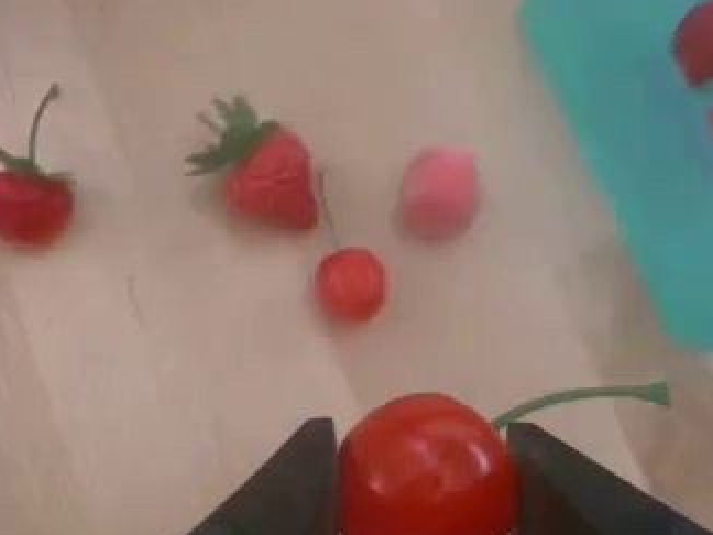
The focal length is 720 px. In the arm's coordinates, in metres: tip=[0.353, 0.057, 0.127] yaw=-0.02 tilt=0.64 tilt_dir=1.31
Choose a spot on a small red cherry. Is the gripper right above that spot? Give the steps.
Small red cherry: at (425, 483)
Going straight down, the gripper lands at: (435, 463)
Offset right in the picture ≈ -0.005 m
Offset up in the picture ≈ -0.004 m
Picture right, in the arm's axes = (cos(yaw), sin(yaw)) = (cos(-0.02), sin(-0.02)) = (1.000, -0.020)
Picture up, in the arm's axes = (-sin(yaw), cos(yaw)) = (0.020, 1.000)
Move = offset right × picture right + offset up × picture up = -0.005 × (1.000, -0.020) + (-0.004) × (0.020, 1.000) = (-0.005, -0.004) m
New position = tip + move = (0.353, 0.057) + (-0.005, -0.004) = (0.348, 0.053) m
Length of the move = √((-0.005)² + (-0.004)²) = 0.006 m
Lined up (within 0.02 m)? 0.006 < 0.02, so yes
